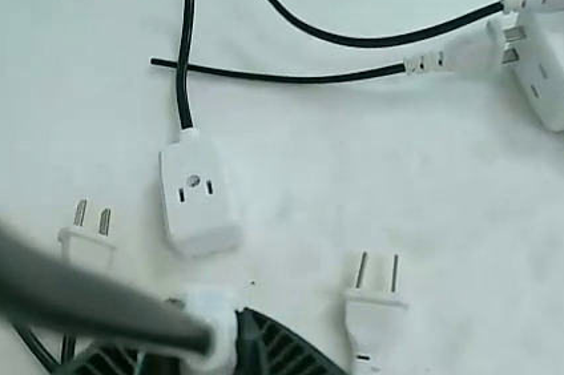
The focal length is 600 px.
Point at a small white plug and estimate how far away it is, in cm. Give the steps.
Location: (374, 318)
Edges: (345, 319), (405, 319)
Apparent size = 405 - 345 = 60 px
Real size ≈ 2.1 cm
Distance from the camera = focal length × real size / apparent size = 600 × 2.1 / 60 = 21.0 cm
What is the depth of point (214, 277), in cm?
24.3
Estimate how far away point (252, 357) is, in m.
0.118
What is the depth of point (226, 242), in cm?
24.6
